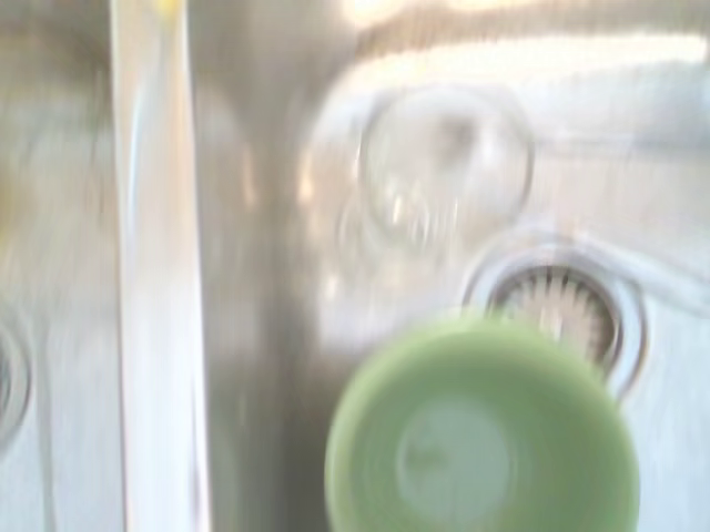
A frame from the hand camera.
Prompt: Point to the green bowl. (Use null if it's out of view.)
Response: (x=483, y=438)

Prompt: Locate a drain with one point. (Use null if it's out of view.)
Response: (x=555, y=309)

